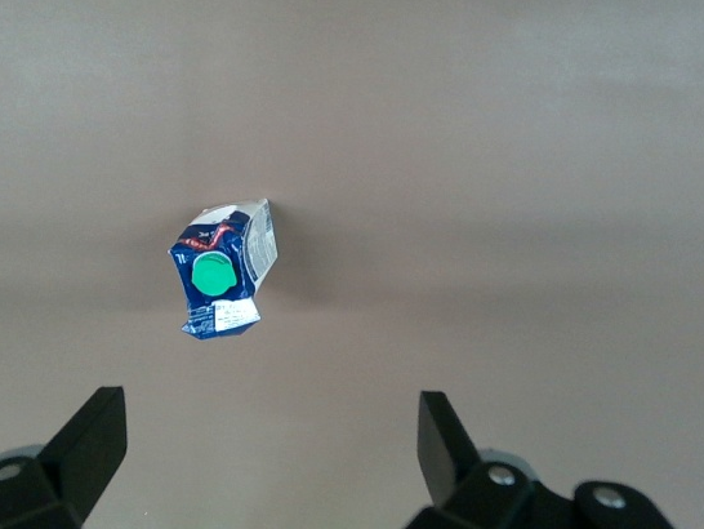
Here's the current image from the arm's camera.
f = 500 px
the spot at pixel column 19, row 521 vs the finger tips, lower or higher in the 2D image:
lower
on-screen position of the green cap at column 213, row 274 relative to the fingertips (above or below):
above
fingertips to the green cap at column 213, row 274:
22.7 centimeters
